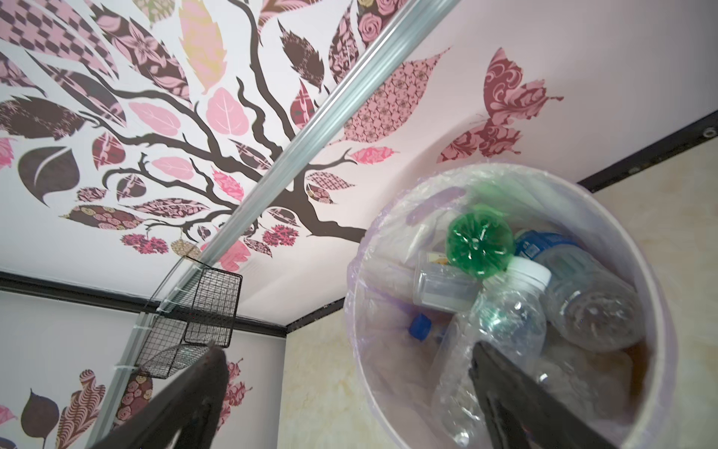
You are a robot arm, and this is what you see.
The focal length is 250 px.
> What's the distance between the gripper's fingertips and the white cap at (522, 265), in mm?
Estimated at 206 millimeters.
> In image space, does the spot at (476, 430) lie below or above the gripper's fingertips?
The spot at (476, 430) appears below the gripper's fingertips in the photo.
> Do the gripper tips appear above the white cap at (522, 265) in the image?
No.
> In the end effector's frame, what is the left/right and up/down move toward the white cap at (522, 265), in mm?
It's 159 millimeters right and 54 millimeters down in the gripper's frame.
